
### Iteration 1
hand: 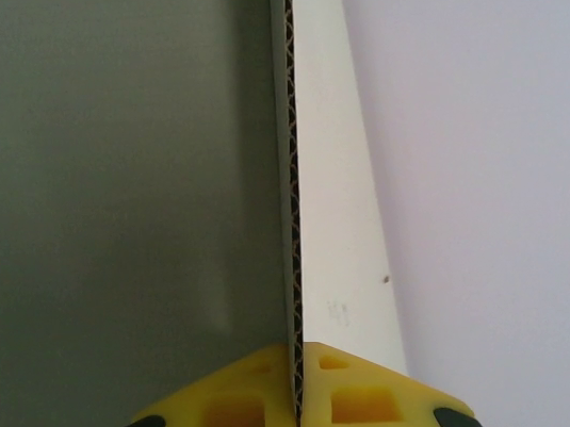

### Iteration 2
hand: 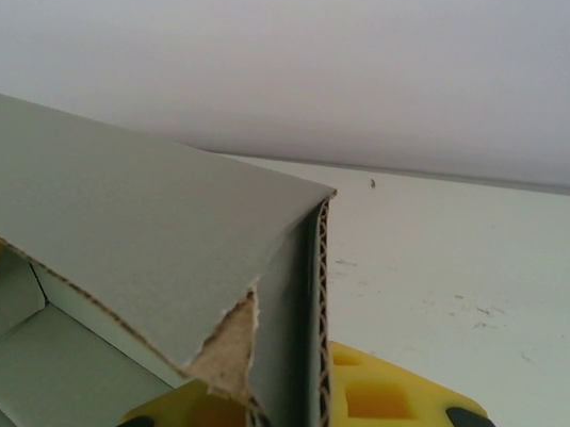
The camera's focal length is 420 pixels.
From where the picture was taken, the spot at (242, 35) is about 42 centimetres away.
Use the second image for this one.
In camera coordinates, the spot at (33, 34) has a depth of 46 centimetres.
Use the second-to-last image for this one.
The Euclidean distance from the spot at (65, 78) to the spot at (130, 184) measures 3 centimetres.
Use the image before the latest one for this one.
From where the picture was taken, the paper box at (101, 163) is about 9 centimetres away.
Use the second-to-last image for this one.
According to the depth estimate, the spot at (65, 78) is 9 centimetres from the camera.
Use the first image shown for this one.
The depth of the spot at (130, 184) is 9 centimetres.
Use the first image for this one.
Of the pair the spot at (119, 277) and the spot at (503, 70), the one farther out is the spot at (503, 70).
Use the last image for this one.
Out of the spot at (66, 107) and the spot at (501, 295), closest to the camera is the spot at (501, 295).
